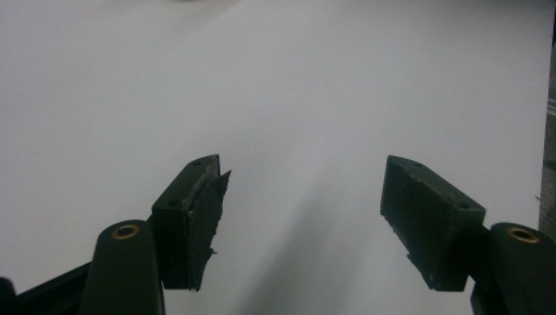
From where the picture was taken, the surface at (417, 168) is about 9 cm away.
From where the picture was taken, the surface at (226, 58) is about 23 cm away.
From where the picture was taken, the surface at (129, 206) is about 16 cm away.
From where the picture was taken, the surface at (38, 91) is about 21 cm away.
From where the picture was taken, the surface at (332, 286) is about 14 cm away.
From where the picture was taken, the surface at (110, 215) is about 16 cm away.
